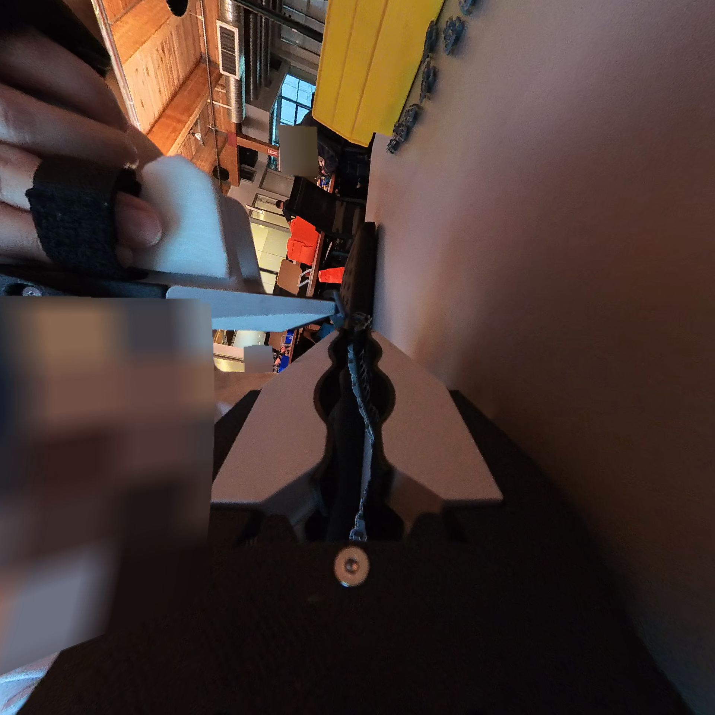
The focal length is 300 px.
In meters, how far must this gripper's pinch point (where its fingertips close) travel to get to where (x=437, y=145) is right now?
0.167

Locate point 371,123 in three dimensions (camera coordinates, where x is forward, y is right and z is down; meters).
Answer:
(0.366, 0.017, -0.286)

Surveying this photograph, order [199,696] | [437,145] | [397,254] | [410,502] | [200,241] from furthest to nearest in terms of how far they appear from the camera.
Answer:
[397,254] → [437,145] → [200,241] → [410,502] → [199,696]

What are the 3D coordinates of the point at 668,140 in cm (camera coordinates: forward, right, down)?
(6.9, 7.1, -5.0)

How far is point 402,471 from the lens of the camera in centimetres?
7.0

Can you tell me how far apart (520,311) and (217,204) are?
11.6 centimetres

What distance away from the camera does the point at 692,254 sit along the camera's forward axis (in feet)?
0.198

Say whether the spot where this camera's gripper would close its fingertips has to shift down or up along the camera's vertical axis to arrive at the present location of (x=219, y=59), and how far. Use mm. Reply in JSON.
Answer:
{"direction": "up", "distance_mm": 4935}

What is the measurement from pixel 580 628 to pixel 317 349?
9.7 cm

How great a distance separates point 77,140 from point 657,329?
0.609ft

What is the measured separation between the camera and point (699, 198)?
61 mm

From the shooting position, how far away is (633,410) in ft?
0.212

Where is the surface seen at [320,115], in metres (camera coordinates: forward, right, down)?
(0.356, -0.044, -0.288)

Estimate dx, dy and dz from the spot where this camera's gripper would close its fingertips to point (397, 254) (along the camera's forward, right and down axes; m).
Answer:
(0.105, 0.036, -0.076)

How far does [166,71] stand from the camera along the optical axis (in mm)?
4244

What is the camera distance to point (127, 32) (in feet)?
10.881

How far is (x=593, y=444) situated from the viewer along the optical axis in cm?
7.1

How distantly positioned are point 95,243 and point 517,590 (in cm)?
14.5

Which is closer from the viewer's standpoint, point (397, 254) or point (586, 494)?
point (586, 494)

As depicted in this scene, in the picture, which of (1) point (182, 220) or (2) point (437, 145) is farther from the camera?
(2) point (437, 145)

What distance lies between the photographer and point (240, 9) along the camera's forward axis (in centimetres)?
447.8

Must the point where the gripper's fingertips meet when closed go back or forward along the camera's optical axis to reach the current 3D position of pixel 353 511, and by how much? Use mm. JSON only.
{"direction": "forward", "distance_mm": 62}

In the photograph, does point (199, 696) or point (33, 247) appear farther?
point (33, 247)

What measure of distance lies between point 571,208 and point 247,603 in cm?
12.5

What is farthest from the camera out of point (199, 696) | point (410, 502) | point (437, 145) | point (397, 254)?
point (397, 254)

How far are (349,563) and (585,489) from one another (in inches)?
2.29

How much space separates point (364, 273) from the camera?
31.8cm
